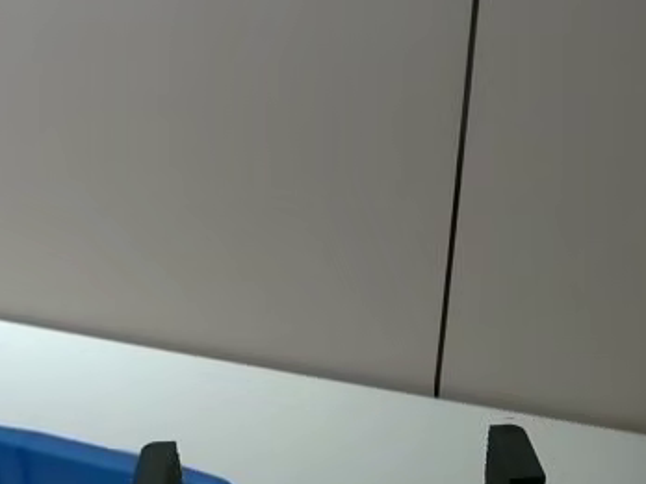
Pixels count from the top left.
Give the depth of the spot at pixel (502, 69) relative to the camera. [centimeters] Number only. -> 47.0
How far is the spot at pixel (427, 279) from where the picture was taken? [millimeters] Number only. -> 539
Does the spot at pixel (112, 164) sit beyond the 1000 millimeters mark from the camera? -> no
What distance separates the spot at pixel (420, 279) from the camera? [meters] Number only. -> 0.541
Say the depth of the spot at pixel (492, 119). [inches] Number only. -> 19.1
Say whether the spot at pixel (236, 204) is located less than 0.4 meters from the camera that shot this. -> no
